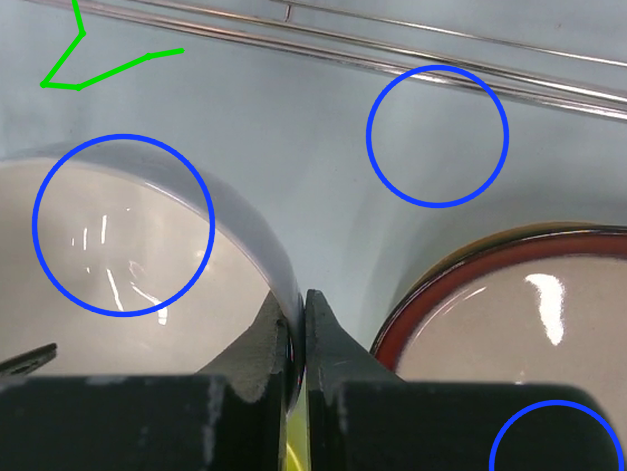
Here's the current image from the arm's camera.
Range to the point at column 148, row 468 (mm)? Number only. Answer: 29
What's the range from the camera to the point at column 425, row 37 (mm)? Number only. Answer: 213
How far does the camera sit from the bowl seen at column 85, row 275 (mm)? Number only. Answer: 161
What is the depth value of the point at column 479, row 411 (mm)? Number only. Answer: 32
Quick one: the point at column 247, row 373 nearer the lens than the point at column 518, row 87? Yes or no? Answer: Yes
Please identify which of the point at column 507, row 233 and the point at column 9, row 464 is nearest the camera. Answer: point at column 9, row 464
